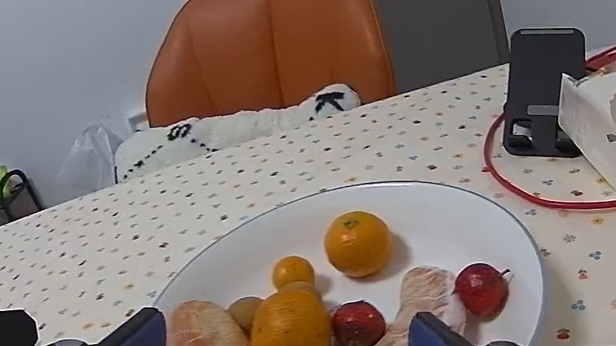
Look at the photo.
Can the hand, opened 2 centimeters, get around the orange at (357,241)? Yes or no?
no
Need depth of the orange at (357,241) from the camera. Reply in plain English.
In this image, the depth of the orange at (357,241) is roughly 29.0 centimeters.
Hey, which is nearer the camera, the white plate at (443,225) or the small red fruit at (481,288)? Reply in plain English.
Of the white plate at (443,225) and the small red fruit at (481,288), nearest the camera position is the small red fruit.
